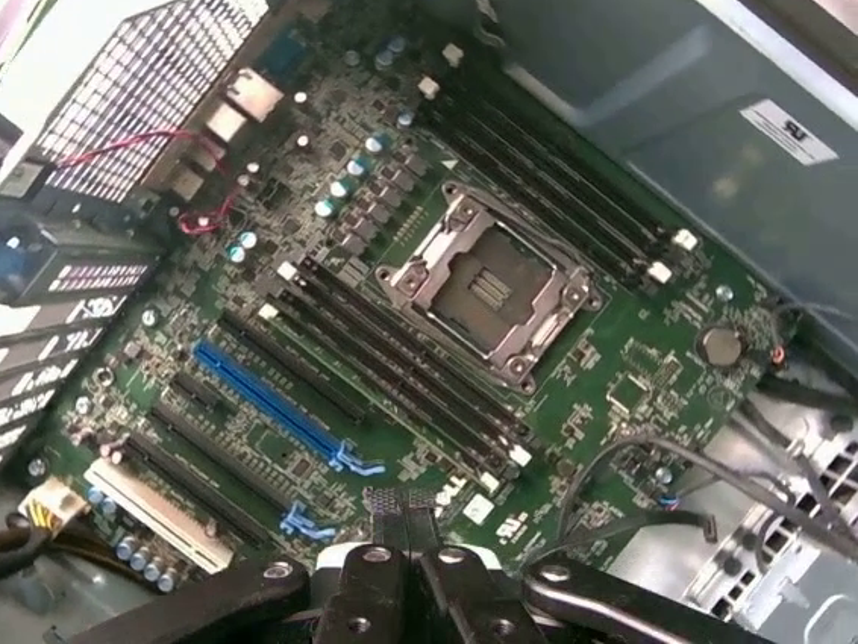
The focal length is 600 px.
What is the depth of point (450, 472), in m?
0.314
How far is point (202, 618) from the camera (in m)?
0.079
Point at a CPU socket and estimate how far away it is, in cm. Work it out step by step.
Location: (491, 287)
Edges: (427, 235), (557, 337)
Apparent size = √((557 - 427)² + (337 - 235)²) = 165 px
Real size ≈ 8.5 cm
Distance from the camera = focal length × real size / apparent size = 600 × 8.5 / 165 = 30.9 cm
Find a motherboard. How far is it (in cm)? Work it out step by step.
Location: (435, 299)
Edges: (206, 571), (572, 131)
Apparent size = √((572 - 206)² + (571 - 131)²) = 572 px
Real size ≈ 29.3 cm
Distance from the camera = focal length × real size / apparent size = 600 × 29.3 / 572 = 30.7 cm
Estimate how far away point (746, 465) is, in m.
0.331
